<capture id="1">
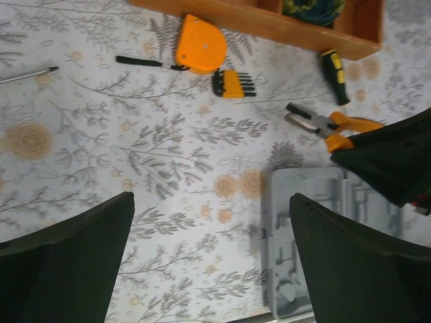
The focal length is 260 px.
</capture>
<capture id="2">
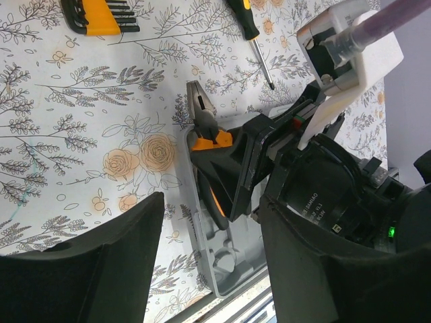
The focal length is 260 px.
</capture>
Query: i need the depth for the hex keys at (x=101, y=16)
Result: roughly 22.1 cm
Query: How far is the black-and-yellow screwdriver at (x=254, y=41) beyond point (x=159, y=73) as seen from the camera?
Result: roughly 7.9 cm
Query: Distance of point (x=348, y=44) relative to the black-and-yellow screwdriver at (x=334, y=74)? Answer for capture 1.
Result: roughly 4.2 cm
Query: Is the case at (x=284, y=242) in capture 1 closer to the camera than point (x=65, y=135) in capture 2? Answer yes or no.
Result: no
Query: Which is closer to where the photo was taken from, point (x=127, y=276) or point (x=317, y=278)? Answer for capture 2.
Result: point (x=317, y=278)
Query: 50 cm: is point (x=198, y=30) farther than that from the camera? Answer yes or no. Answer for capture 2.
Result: no
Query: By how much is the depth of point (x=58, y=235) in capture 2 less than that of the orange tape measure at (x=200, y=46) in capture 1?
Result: 9.0 cm
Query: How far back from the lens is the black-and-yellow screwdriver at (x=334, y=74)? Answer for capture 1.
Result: roughly 37.6 cm
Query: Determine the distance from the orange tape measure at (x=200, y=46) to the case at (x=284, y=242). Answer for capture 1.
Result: roughly 27.5 cm
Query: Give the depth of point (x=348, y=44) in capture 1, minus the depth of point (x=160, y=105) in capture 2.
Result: 9.1 cm
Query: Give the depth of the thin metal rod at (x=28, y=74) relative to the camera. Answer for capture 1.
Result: roughly 26.0 cm
